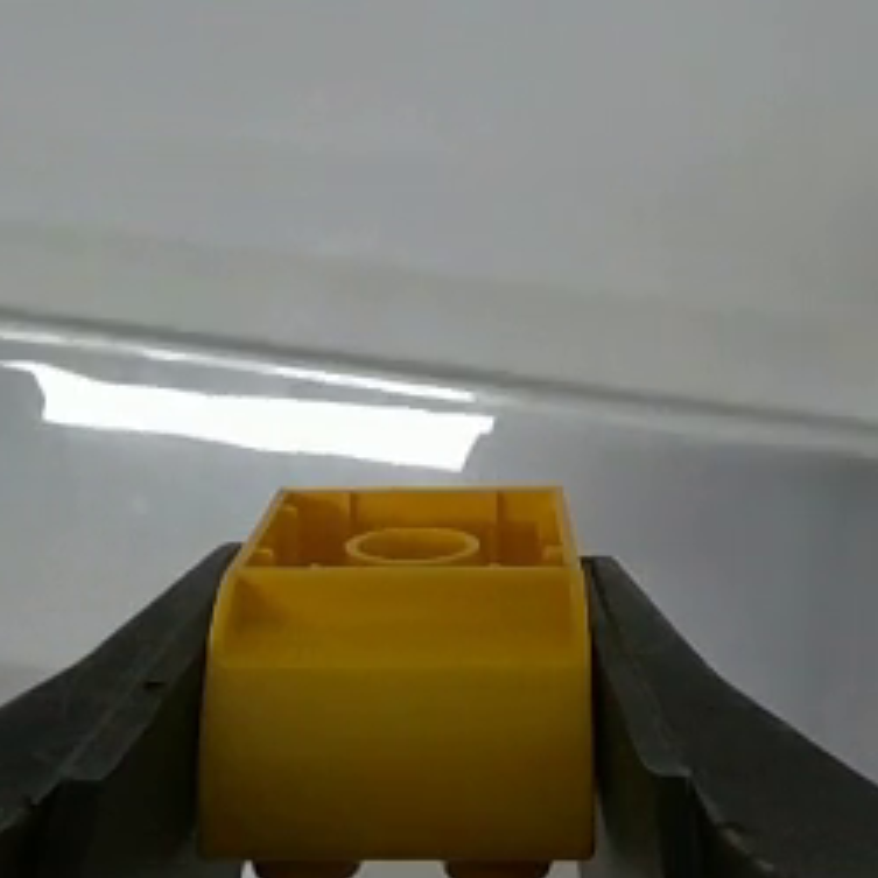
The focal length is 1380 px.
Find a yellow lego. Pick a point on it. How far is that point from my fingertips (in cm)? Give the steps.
Where the fingertips would meet: at (413, 583), depth ≈ 14.9 cm
Yellow lego: at (393, 680), depth ≈ 10.7 cm
Forward = object depth - fingertip depth = 10.7 - 14.9 = -4.2 cm
Right of the fingertips ≈ 0.0 cm
Down from the fingertips ≈ 0.2 cm
Distance = √(forward² + right² + down²) = √((-4.2)² + 0.0² + 0.2²) = 4.2 cm
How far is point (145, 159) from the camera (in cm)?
24.7
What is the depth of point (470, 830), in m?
0.11
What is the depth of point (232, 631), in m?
0.12
